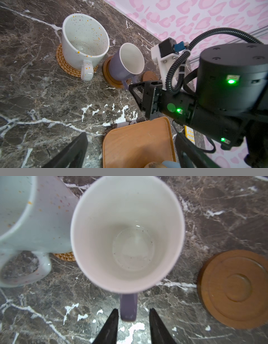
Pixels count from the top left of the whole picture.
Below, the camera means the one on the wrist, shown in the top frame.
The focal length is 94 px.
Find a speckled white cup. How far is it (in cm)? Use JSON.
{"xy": [84, 40], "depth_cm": 25.9}
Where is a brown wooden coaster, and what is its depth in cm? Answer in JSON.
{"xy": [111, 78], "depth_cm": 30.2}
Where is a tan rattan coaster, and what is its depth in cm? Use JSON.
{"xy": [63, 62], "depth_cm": 23.9}
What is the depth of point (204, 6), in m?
0.430
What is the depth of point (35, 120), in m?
0.191
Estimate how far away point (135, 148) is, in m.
0.304
